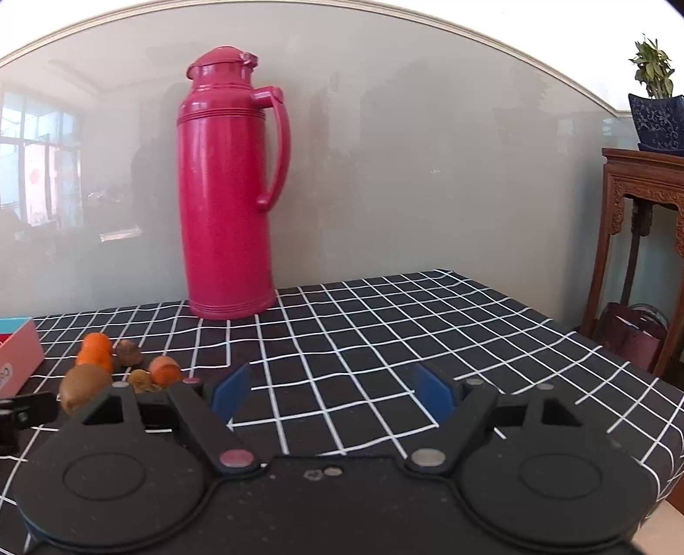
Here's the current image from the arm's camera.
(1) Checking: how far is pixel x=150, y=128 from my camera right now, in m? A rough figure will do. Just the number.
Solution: 0.43
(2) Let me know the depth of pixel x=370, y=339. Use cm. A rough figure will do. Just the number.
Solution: 37
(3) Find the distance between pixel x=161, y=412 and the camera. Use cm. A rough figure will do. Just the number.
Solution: 8
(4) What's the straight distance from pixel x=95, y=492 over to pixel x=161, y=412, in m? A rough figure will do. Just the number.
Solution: 0.04
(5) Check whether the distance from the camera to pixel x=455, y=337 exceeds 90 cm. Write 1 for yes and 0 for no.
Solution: 0
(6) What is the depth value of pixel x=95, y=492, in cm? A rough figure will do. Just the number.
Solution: 3
